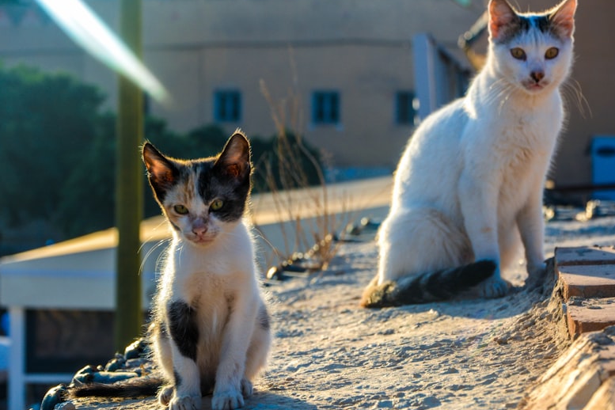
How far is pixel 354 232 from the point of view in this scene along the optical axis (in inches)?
347

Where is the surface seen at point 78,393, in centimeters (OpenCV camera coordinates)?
(-97, 80, 358)

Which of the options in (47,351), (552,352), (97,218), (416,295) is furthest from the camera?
(97,218)

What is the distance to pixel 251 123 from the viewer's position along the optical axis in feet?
97.9

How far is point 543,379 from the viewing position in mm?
2793

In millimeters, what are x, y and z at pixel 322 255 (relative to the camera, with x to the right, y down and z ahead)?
(124, 413, 6896)

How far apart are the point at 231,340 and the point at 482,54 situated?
11.9 m

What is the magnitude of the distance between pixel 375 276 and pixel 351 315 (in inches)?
40.8

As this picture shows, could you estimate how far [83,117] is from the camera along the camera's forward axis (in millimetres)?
28573

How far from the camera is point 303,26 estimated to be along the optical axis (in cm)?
2891

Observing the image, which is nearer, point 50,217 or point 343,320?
point 343,320

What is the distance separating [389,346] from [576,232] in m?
3.43

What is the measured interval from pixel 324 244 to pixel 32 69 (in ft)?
83.6

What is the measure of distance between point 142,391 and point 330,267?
130 inches

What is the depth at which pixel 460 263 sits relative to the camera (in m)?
4.89

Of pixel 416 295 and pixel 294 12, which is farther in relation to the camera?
pixel 294 12

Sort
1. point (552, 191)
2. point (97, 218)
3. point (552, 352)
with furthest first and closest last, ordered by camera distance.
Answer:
point (97, 218) → point (552, 191) → point (552, 352)

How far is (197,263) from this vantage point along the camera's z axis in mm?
3236

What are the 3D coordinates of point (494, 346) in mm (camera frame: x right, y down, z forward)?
(764, 578, 3418)

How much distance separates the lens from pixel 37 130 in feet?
91.9

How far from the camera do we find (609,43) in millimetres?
11704

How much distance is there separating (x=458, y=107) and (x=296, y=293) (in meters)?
1.81

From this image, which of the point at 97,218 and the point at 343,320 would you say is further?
the point at 97,218
